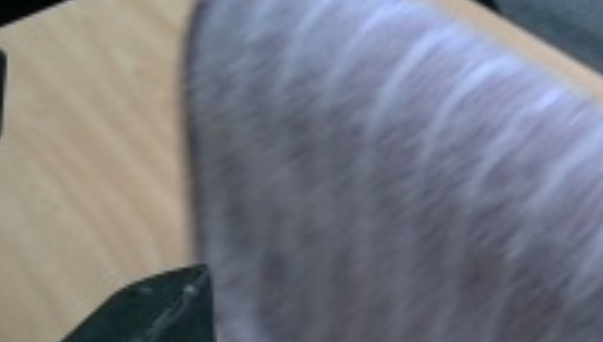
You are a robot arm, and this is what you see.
[request] Which lies at a shorter distance from the camera: point (198, 289) or point (428, 221)?
[reply] Point (198, 289), it seems.
[request] What's the depth of the towel at (462, 316) in this frame (millimeters)?
[reply] 150 mm or so.
[request] Give the depth of point (45, 110) relative to the camera. [millimeters]
[reply] Close to 472 mm.
[request] What's the camera's distance to point (228, 99) (millimeters)?
[reply] Approximately 185 mm.
[request] Estimate depth: point (103, 130). [millimeters]
[reply] Close to 452 mm.
[request] Can you measure the towel at (462, 316) to point (103, 130) (millimeters)?
[reply] About 338 mm, straight-line.
